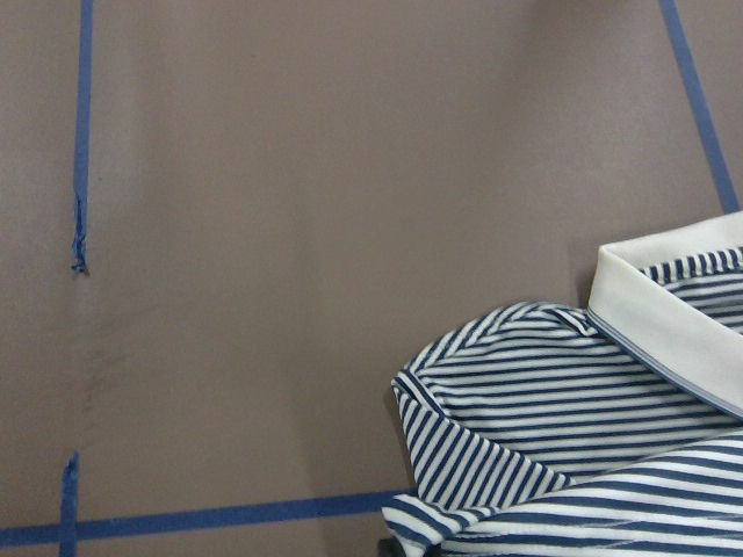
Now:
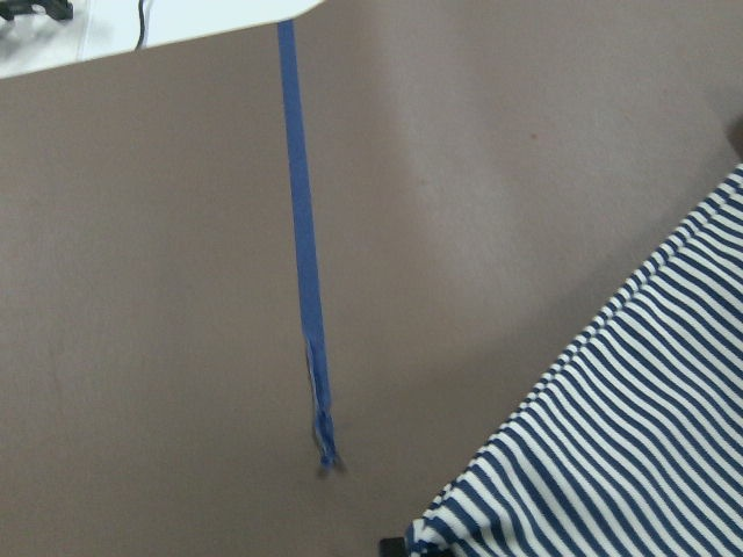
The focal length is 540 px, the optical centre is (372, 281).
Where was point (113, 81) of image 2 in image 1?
out of view
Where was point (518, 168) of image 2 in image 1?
[239, 96]
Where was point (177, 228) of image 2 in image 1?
out of view
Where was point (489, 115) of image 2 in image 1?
[228, 52]
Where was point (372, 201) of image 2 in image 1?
[134, 116]
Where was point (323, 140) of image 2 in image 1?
[106, 66]
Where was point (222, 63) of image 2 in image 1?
out of view
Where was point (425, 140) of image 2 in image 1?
[179, 70]
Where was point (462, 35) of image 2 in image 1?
out of view
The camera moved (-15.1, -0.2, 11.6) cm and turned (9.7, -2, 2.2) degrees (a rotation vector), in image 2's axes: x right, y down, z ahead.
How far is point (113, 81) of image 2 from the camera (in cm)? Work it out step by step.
Same point in image 1: out of view, so can't triangulate
Depth ≈ 32.7 cm
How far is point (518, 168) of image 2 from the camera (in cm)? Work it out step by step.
Same point in image 1: (239, 96)
Lens distortion: small
Without the rotation = (239, 96) rotated by (-9.7, 2, -2.2) degrees = (259, 199)
Disparity in x = 259 − 518 = -259 px
Pixels from centre = 259 − 372 = -113 px
Depth = (focal length × move right − pixels from centre × move ahead) / disparity = (540 × (-15.1) − (-113) × 11.6) / (-259) = (-8154 − (-1310.8)) / (-259) = -6843.2 / (-259) = 26.4 cm
